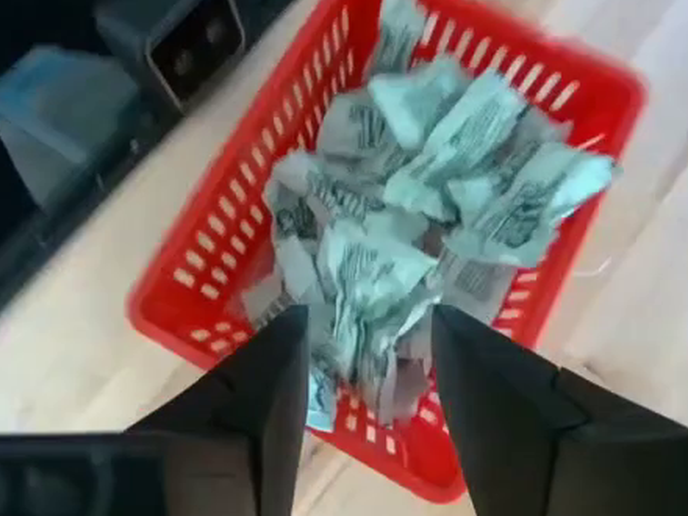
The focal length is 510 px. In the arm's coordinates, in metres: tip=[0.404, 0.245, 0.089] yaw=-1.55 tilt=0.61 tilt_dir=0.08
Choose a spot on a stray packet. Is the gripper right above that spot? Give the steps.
Stray packet: pixel (415, 97)
Spot straight below the gripper: (373, 348)
Gap right in the picture: about 0.015 m
Gap up in the picture: about 0.081 m
Picture right, in the arm's axes = (cos(yaw), sin(yaw)) = (cos(-1.55), sin(-1.55)) = (0.021, -1.000)
Picture up, in the arm's axes = (-sin(yaw), cos(yaw)) = (1.000, 0.021)
Move = gap right * picture right + gap up * picture up = 0.015 * (0.021, -1.000) + 0.081 * (1.000, 0.021) = (0.081, -0.013) m
Goal = tip + move = (0.404, 0.245) + (0.081, -0.013) = (0.485, 0.232) m
Distance to move = sqrt(0.081^2 + (-0.013)^2) = 0.082 m
Lined up (within 0.02 m)? 0.082 >= 0.02, so no
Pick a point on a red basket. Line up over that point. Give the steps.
Red basket: pixel (216, 254)
Spot straight below the gripper: (373, 348)
Gap right in the picture: about -0.054 m
Gap up in the picture: about 0.033 m
Picture right, in the arm's axes = (cos(yaw), sin(yaw)) = (cos(-1.55), sin(-1.55)) = (0.021, -1.000)
Picture up, in the arm's axes = (-sin(yaw), cos(yaw)) = (1.000, 0.021)
Move = gap right * picture right + gap up * picture up = -0.054 * (0.021, -1.000) + 0.033 * (1.000, 0.021) = (0.032, 0.055) m
Goal = tip + move = (0.404, 0.245) + (0.032, 0.055) = (0.436, 0.300) m
Distance to move = sqrt(0.032^2 + 0.055^2) = 0.064 m
Lined up to begin with (within 0.02 m)? 0.064 >= 0.02, so no
